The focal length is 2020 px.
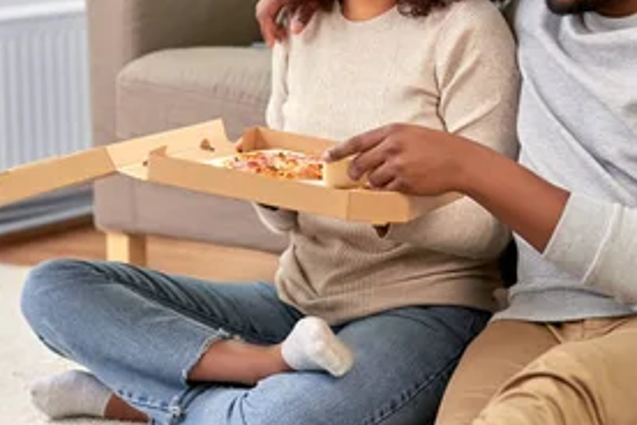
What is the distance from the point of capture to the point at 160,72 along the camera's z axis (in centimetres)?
304

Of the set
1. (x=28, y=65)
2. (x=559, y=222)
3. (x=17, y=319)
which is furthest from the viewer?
(x=28, y=65)

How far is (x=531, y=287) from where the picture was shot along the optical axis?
2104mm

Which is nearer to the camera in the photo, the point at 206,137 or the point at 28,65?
the point at 206,137

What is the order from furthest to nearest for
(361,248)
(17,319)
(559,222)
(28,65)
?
(28,65), (17,319), (361,248), (559,222)

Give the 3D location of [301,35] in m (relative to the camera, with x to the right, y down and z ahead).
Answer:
(-0.02, -0.20, 2.31)

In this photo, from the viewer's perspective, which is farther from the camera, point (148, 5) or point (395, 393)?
point (148, 5)

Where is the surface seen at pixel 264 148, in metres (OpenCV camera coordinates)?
(-0.06, -0.07, 2.21)

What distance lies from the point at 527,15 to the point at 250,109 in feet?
2.55

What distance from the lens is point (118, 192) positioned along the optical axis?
123 inches

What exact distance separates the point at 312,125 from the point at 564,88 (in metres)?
0.31

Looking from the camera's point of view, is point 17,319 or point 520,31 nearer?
point 520,31

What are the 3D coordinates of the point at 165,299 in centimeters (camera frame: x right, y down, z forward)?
(-18, 10, 235)

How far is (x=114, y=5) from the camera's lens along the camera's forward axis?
124 inches

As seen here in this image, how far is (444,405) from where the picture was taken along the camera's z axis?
2046mm

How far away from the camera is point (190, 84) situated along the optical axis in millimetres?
2983

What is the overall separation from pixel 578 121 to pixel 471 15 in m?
0.19

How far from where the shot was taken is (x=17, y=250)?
3.64 metres

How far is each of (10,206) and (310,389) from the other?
1746 mm

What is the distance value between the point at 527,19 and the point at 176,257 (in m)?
1.41

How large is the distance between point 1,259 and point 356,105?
4.84 ft

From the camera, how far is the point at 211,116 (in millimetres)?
2959

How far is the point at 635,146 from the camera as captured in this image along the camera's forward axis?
2.04 metres
